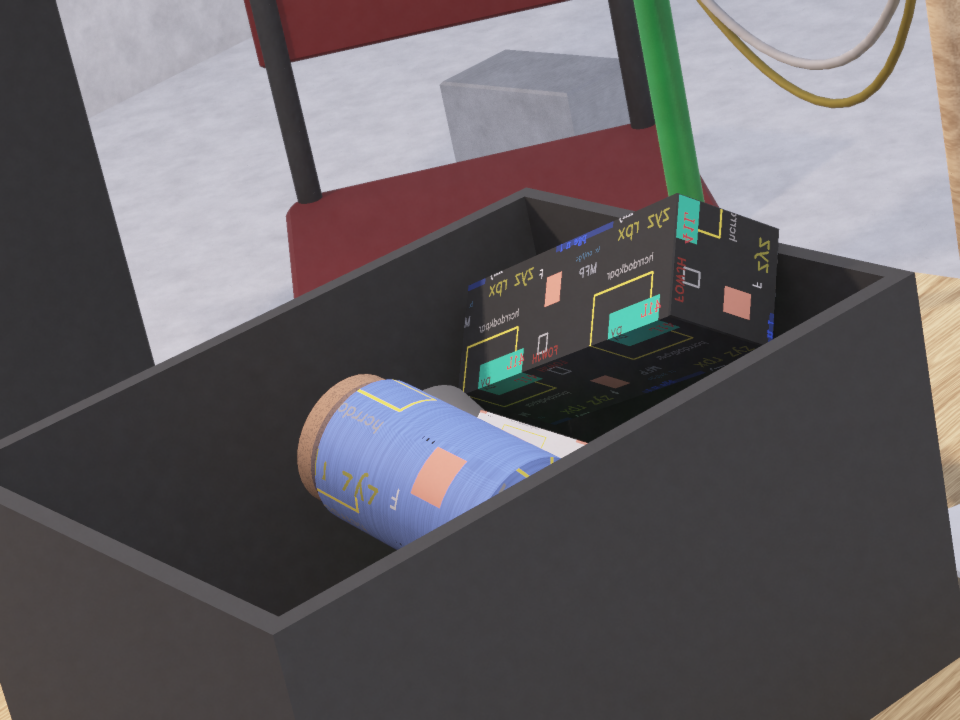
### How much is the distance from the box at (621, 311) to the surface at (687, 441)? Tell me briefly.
Roughly 14 cm.

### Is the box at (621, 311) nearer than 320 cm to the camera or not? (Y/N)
Y

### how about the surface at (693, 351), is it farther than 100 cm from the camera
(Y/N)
Y

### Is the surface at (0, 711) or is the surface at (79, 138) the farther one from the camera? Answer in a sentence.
The surface at (79, 138) is more distant.

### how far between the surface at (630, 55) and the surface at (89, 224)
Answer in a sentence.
It's about 80 cm.

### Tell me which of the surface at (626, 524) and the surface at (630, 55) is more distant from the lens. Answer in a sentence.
The farther one is the surface at (630, 55).

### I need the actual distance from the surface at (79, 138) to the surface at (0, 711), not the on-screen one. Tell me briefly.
Straight line: 177 cm.

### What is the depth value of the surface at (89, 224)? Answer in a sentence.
The surface at (89, 224) sits about 321 cm away.

